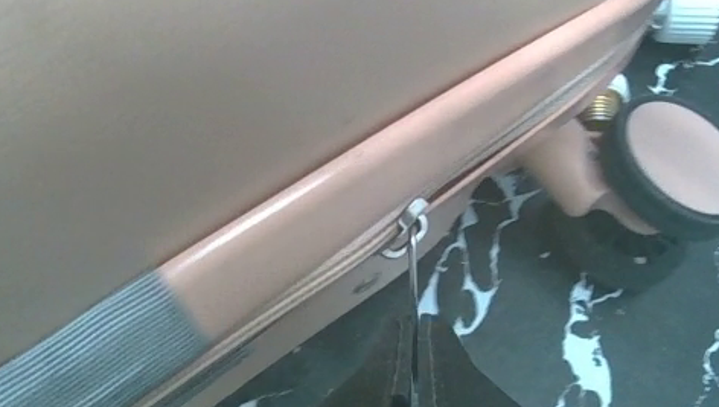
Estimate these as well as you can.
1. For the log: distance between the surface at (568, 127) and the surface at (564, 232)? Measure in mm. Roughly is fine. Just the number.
39
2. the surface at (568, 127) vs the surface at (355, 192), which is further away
surface at (568, 127)
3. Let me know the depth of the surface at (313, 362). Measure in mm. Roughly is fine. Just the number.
233
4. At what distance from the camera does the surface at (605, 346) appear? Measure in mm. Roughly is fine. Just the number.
235
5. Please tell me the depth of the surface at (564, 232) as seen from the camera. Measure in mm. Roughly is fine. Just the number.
235
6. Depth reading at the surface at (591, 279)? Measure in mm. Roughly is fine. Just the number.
247
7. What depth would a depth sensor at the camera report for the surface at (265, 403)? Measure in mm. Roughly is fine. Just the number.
227
